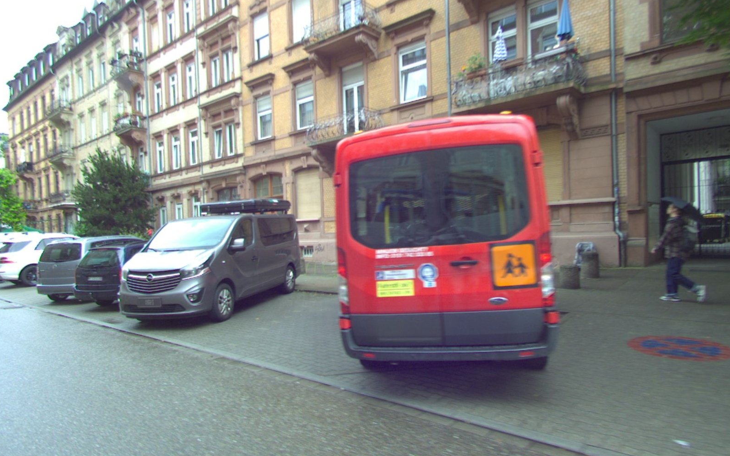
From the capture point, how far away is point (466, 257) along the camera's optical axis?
156 inches

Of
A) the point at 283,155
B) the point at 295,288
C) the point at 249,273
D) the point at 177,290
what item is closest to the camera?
the point at 177,290

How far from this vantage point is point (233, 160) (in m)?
22.5

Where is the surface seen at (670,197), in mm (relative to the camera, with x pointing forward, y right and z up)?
(7832, 5027, 481)

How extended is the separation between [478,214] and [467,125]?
76cm

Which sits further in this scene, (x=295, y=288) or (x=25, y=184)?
(x=25, y=184)

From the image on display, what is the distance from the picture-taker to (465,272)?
13.0ft

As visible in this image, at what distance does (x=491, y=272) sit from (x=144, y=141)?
2923 cm

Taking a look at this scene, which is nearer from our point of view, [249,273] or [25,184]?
[249,273]

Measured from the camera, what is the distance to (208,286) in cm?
771

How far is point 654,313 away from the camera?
717 centimetres

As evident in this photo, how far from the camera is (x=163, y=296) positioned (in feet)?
24.4

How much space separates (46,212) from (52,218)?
1.33 metres

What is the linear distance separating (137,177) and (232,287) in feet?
68.8

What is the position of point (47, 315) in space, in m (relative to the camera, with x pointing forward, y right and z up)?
(10.09, -7.26, -1.93)

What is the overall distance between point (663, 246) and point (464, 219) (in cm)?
586

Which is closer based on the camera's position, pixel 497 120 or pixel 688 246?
pixel 497 120

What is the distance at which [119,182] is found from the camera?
25.3 metres

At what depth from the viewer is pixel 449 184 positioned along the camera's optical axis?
4.06m

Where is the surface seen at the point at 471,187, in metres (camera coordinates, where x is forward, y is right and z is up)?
(4.04, 0.92, 0.34)

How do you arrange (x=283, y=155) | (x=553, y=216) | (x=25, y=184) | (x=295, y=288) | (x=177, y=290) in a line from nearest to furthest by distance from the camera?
(x=553, y=216) < (x=177, y=290) < (x=295, y=288) < (x=283, y=155) < (x=25, y=184)

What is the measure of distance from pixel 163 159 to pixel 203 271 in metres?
22.1

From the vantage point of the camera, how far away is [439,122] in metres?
4.10
